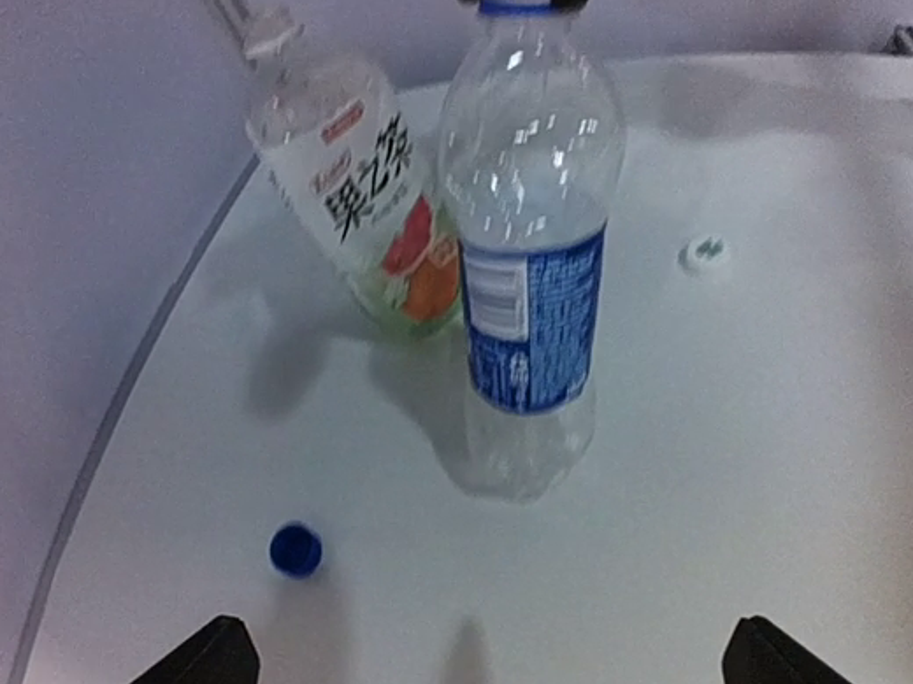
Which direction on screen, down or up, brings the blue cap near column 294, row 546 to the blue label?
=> up
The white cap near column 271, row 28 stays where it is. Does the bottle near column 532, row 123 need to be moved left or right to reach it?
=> left
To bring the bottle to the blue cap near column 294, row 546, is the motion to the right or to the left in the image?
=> left
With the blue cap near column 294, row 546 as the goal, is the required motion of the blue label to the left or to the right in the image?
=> left
